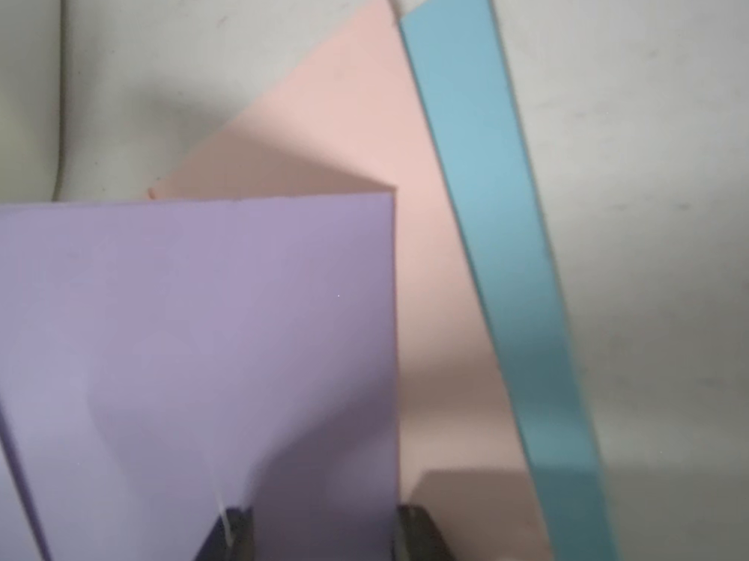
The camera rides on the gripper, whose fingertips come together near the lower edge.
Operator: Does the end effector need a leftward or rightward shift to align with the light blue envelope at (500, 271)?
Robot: Right
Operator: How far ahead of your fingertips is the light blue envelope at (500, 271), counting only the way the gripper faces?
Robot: 0.013 m
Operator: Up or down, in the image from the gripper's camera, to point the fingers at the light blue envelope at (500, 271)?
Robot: Up
